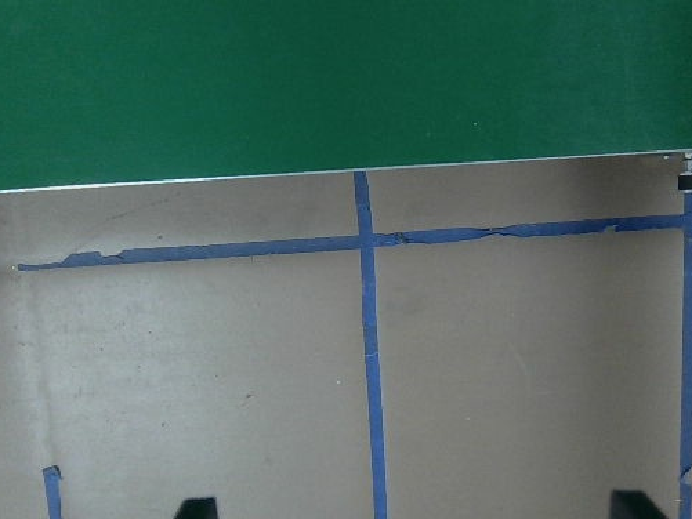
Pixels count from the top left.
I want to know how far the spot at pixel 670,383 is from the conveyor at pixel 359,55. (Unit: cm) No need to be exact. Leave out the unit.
34
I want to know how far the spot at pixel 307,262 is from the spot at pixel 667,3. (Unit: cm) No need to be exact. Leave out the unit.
29
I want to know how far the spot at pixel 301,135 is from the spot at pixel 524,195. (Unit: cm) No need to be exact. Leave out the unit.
18
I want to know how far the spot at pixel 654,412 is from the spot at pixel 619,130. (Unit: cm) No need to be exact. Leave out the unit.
23
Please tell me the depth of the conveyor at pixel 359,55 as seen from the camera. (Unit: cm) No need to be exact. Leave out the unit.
38
